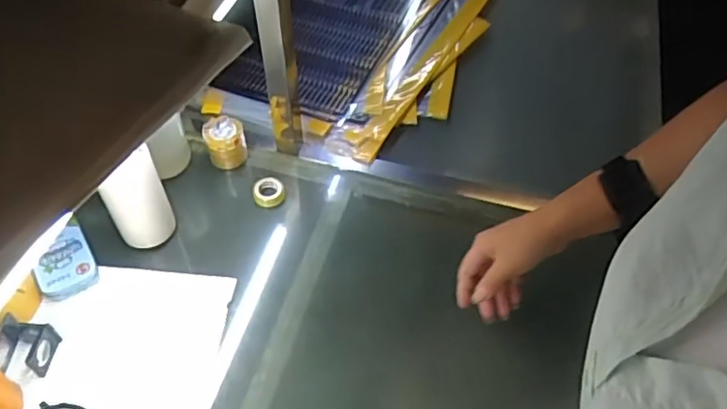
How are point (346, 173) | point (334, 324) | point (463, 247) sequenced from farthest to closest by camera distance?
point (346, 173) → point (463, 247) → point (334, 324)

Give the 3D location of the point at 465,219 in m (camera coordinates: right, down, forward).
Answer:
(0.134, 0.020, 0.770)

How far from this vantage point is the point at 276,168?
80.9 centimetres

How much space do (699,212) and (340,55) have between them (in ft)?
2.422

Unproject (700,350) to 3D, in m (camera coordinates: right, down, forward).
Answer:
(0.153, 0.066, 0.265)

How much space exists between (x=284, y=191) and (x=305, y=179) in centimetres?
4.4

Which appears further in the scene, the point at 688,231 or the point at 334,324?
the point at 334,324

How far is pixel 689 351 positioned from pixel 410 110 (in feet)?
2.142

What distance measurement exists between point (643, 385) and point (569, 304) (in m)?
0.388

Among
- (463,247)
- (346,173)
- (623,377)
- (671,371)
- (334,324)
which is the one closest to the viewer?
(671,371)

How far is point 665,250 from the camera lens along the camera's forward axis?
297 millimetres

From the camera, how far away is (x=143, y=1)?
500 mm

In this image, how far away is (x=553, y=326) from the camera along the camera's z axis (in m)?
0.655

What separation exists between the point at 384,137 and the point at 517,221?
0.302 metres

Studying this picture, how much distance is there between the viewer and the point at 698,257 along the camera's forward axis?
283 mm

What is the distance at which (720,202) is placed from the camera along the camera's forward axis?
0.895 feet

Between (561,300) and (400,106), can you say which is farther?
(400,106)

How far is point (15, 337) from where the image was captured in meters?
0.625

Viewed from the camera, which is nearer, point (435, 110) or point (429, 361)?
point (429, 361)

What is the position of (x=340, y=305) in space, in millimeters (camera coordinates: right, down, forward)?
(-26, 115, 663)

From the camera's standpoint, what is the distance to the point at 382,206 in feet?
2.536

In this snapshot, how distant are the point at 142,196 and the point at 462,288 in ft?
1.272

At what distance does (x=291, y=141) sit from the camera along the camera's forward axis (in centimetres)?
80.2
